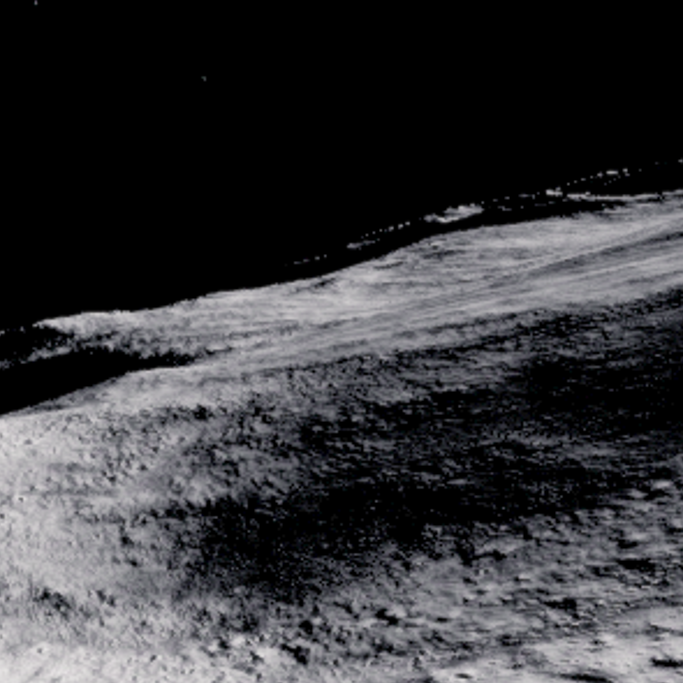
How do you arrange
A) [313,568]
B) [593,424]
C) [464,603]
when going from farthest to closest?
[593,424] > [313,568] > [464,603]

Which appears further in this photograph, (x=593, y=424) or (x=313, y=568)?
(x=593, y=424)

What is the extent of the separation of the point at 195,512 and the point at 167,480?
353 inches

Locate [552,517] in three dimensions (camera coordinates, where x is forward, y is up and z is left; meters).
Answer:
(37.15, -9.37, -11.04)

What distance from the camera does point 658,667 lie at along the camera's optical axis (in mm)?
18135

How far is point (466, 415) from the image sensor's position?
60.8 meters

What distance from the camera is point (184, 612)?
4314 centimetres

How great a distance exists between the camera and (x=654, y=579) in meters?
25.2

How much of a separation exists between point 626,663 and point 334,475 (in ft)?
130

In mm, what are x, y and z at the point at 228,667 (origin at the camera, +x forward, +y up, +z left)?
(32682, -15403, 5300)

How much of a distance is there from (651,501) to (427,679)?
53.5ft

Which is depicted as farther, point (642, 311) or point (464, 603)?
point (642, 311)

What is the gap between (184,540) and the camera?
176 ft

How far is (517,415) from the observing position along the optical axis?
184 ft

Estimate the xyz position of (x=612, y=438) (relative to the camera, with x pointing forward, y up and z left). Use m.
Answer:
(45.34, -6.39, -17.04)

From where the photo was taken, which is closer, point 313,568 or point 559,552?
point 559,552

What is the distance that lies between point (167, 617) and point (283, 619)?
947 cm

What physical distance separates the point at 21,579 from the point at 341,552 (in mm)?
23332

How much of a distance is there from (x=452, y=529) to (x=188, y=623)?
53.4 ft

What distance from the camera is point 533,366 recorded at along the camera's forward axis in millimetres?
67754

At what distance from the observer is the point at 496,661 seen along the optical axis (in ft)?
75.4

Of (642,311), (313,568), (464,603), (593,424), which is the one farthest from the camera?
(642,311)

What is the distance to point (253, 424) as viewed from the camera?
77.5m
